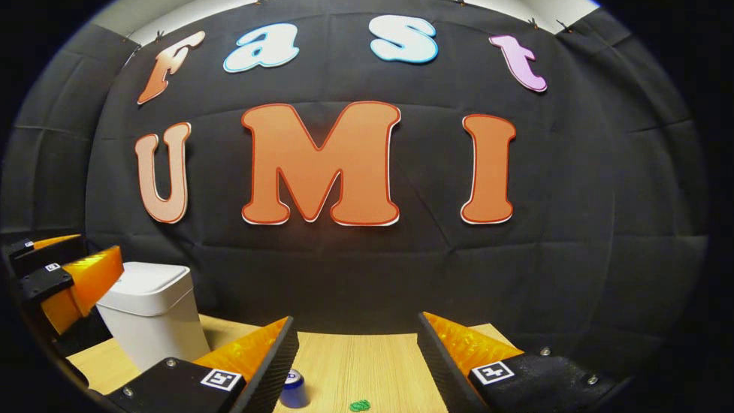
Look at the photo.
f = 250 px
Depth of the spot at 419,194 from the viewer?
22.1 inches
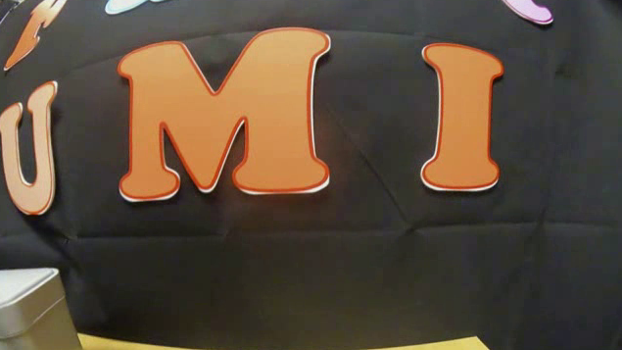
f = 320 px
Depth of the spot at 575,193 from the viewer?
20.8 inches
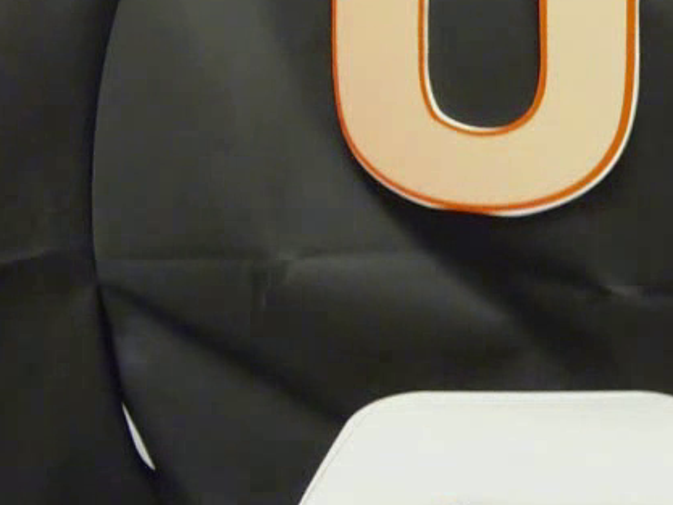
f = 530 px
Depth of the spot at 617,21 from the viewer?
10.9 inches
